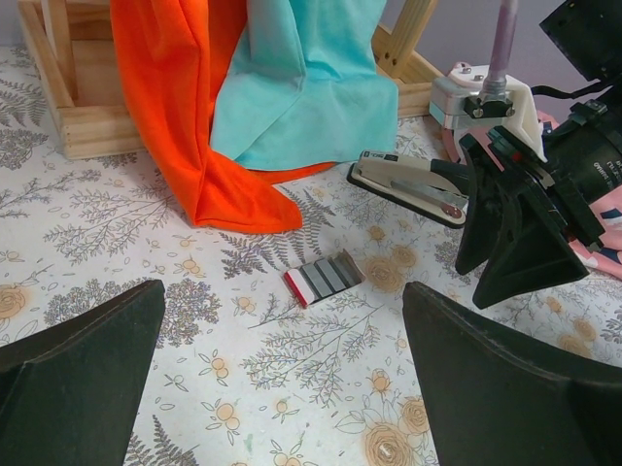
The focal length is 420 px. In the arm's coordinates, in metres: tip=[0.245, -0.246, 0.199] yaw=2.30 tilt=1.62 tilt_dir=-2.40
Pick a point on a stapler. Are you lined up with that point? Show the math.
Stapler: at (424, 183)
Going straight down, the gripper lands at: (212, 446)
Error right in the picture ≈ 0.206 m
Error up in the picture ≈ 0.295 m
Picture right, in the arm's axes = (cos(yaw), sin(yaw)) = (cos(2.30), sin(2.30)) = (-0.666, 0.746)
Picture up, in the arm's axes = (-sin(yaw), cos(yaw)) = (-0.746, -0.666)
Move = error right × picture right + error up × picture up = 0.206 × (-0.666, 0.746) + 0.295 × (-0.746, -0.666) = (-0.357, -0.043) m
Target = tip + move = (0.245, -0.246) + (-0.357, -0.043) = (-0.112, -0.289) m
Distance to move = √((-0.357)² + (-0.043)²) = 0.360 m
Lined up (within 0.02 m)? 0.360 ≥ 0.02, so no
